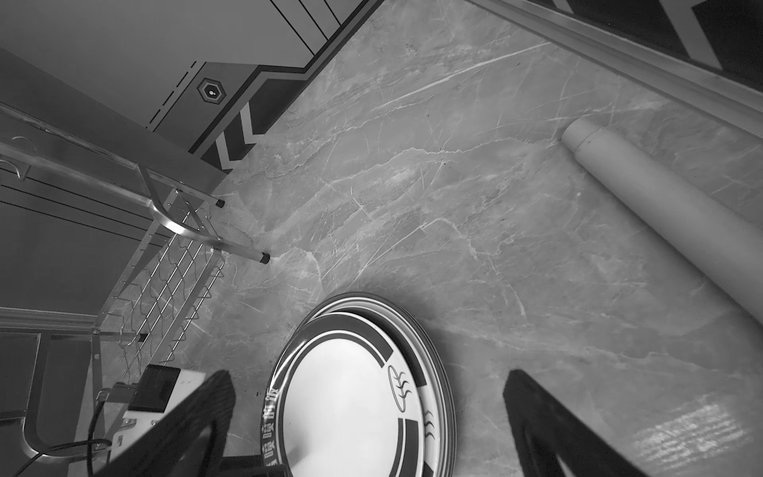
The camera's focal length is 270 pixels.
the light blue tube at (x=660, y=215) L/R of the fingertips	right
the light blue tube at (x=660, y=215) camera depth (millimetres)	179
